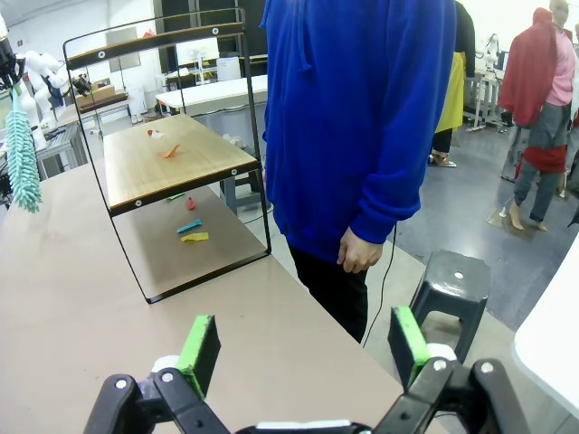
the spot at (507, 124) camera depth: 407.6 cm
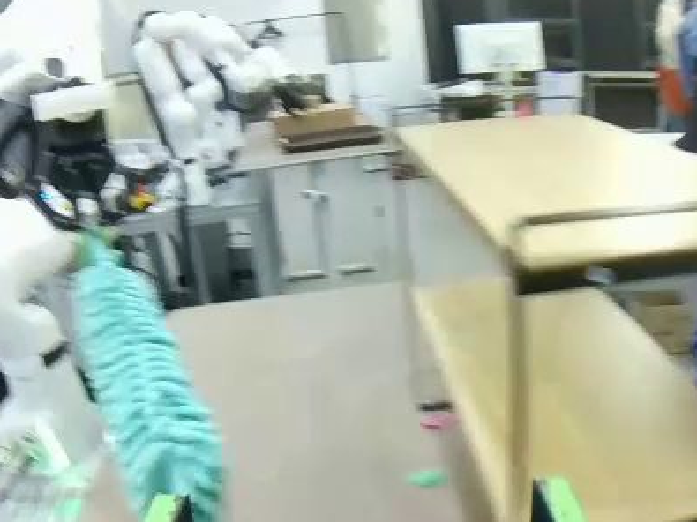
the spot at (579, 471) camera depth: 38.8 cm
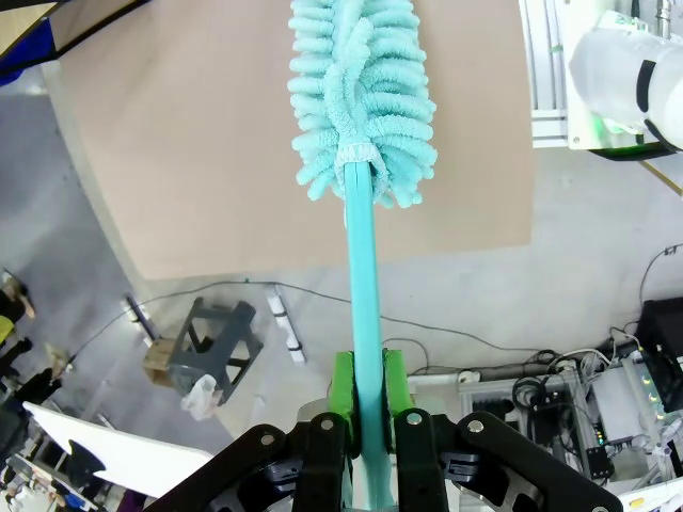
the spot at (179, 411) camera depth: 257.1 cm
